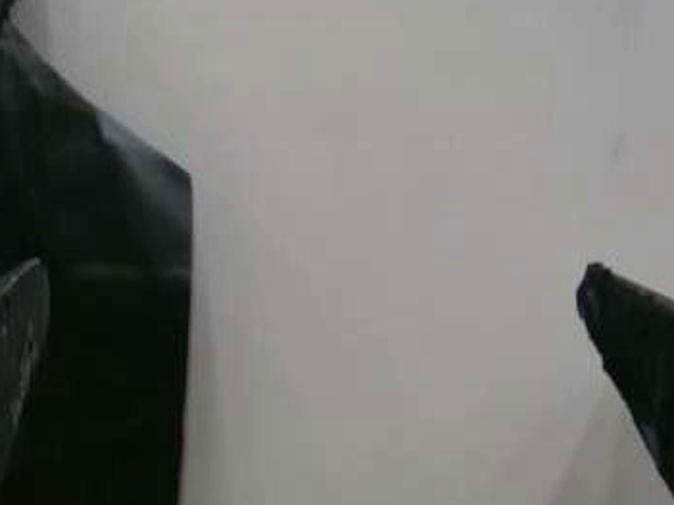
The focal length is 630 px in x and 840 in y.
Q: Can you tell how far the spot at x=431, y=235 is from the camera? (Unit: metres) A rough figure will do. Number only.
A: 0.46
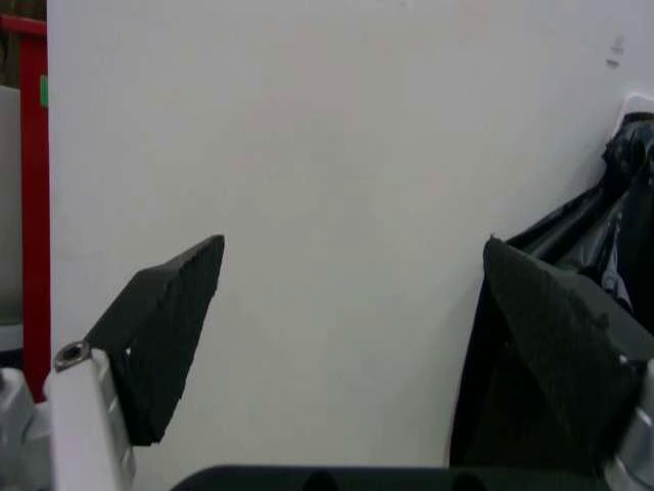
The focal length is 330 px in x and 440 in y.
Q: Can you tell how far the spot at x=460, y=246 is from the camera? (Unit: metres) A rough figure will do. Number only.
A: 0.46
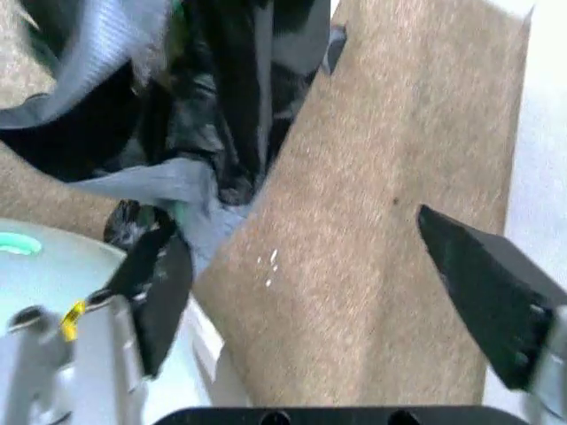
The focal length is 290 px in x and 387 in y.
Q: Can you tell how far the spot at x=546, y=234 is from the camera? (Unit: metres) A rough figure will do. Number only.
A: 0.36
